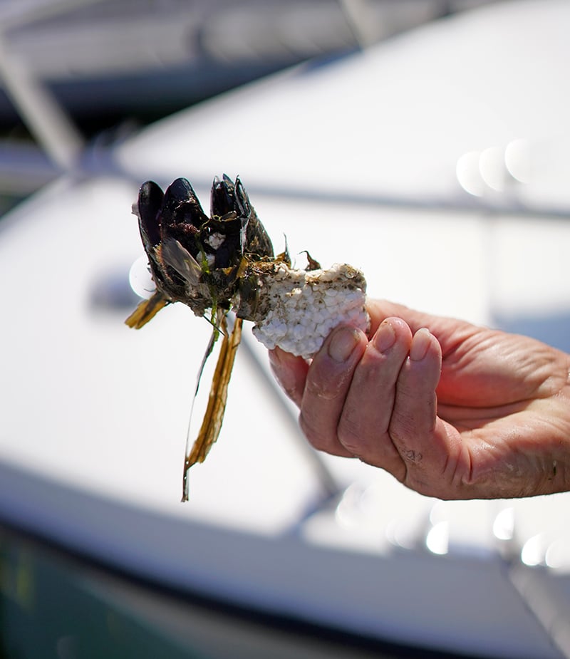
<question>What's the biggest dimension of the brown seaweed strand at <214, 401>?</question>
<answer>8.0 centimetres</answer>
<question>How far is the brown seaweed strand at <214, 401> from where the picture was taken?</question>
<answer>52.4 centimetres</answer>
